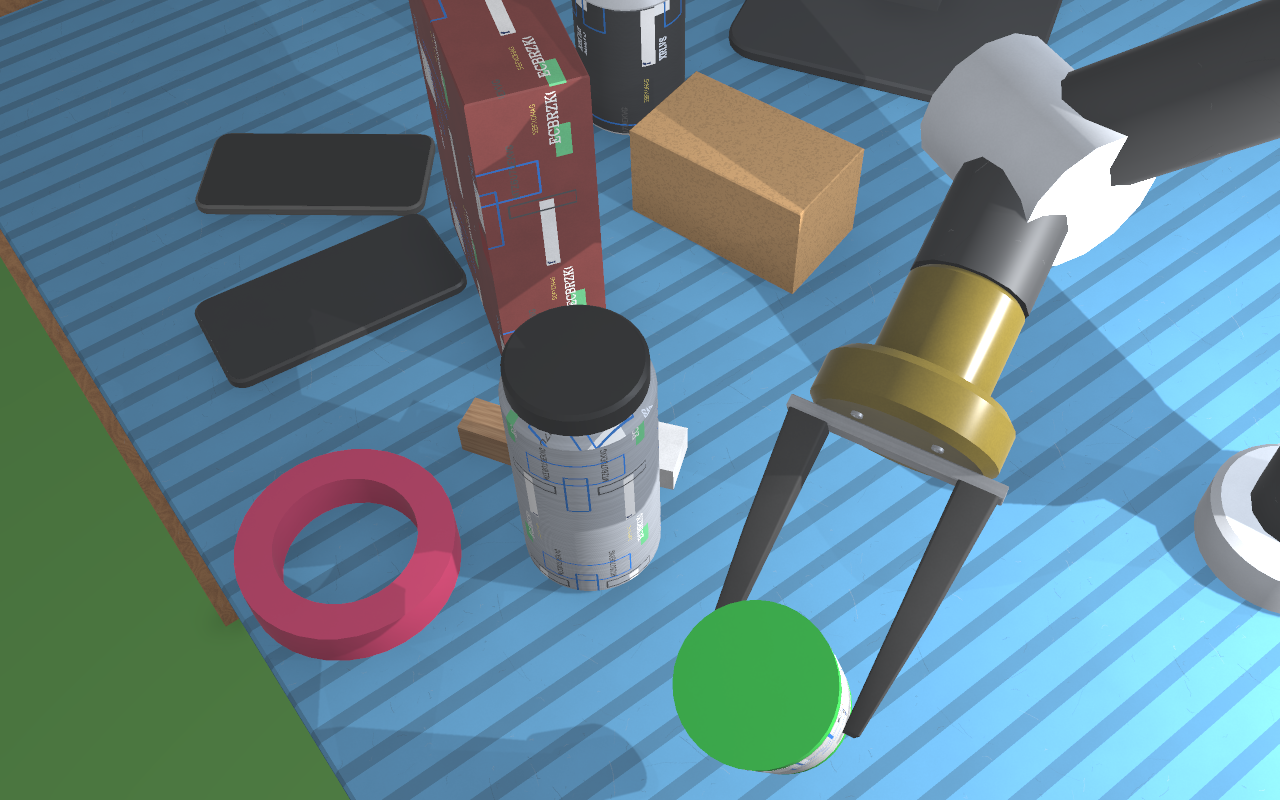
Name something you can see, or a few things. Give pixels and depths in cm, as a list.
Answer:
- jar (583, 444): 56.9 cm
- phone (317, 174): 86.4 cm

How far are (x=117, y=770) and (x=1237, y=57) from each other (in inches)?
60.33

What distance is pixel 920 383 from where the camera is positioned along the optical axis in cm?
48.6

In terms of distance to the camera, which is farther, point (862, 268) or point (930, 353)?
point (862, 268)

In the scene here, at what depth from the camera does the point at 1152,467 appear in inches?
28.18

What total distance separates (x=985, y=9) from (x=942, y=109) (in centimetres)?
45.6

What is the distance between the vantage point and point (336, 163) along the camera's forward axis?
0.870m

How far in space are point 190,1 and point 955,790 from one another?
80.1 centimetres

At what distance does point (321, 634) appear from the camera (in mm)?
640

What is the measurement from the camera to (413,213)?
84.7 centimetres

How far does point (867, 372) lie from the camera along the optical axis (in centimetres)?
49.6

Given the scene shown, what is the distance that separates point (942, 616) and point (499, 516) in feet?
0.793

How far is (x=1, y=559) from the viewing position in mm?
1783

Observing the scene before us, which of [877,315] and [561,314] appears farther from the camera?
[877,315]

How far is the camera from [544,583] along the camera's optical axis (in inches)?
26.83

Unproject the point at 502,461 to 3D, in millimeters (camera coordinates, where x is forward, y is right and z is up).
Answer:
(728, -78, -35)

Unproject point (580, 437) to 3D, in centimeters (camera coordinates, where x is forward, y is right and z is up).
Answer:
(56.9, -2.6, -1.7)

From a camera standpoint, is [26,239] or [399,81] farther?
[399,81]
